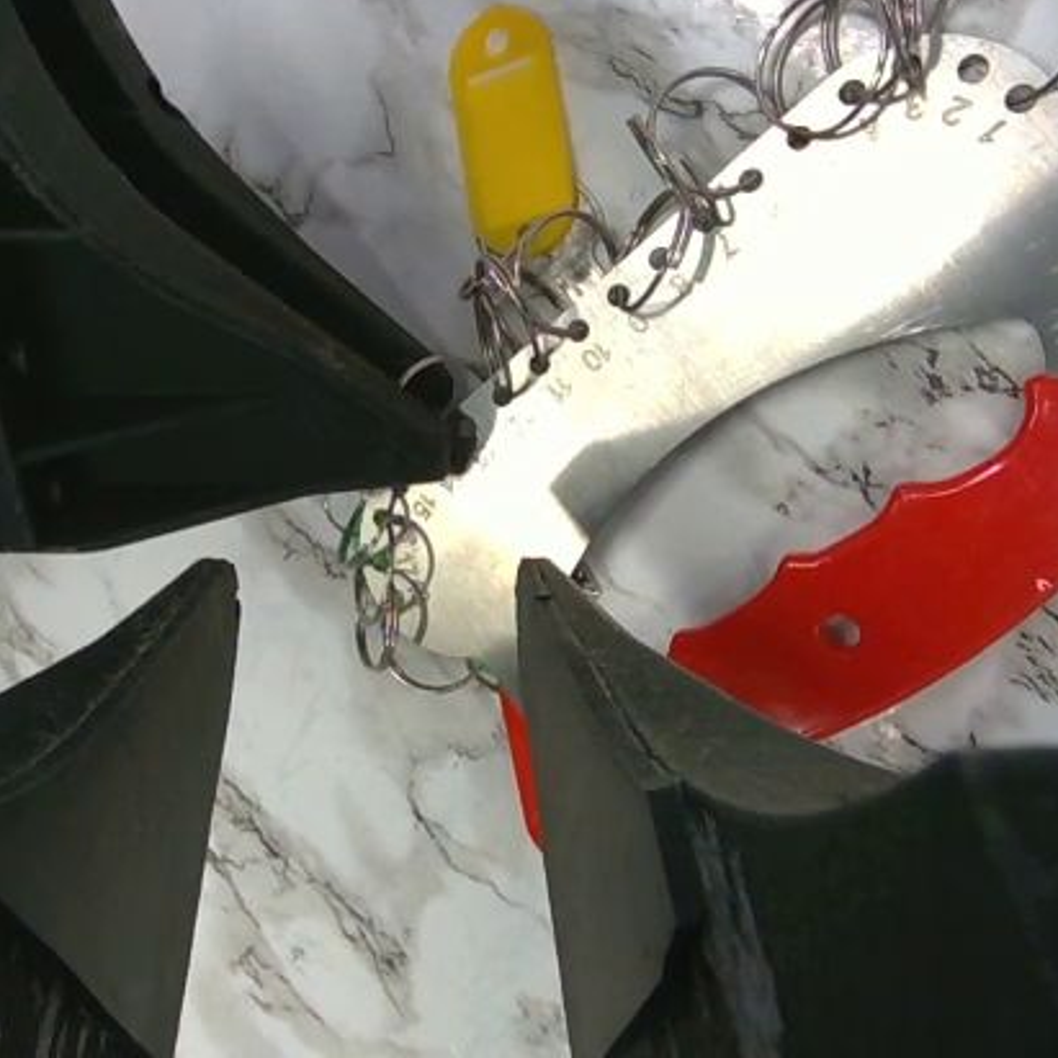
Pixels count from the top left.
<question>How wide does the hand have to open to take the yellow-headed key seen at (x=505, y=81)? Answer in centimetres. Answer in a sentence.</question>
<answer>Width-wise, the yellow-headed key seen at (x=505, y=81) comes in at 2.2 cm.</answer>
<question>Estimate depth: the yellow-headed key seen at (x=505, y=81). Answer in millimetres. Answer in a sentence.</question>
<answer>From the viewpoint of this photo, the yellow-headed key seen at (x=505, y=81) is 198 mm away.</answer>
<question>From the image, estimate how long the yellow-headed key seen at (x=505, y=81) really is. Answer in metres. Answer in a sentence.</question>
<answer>The longest measurement of the yellow-headed key seen at (x=505, y=81) is around 0.044 m.</answer>
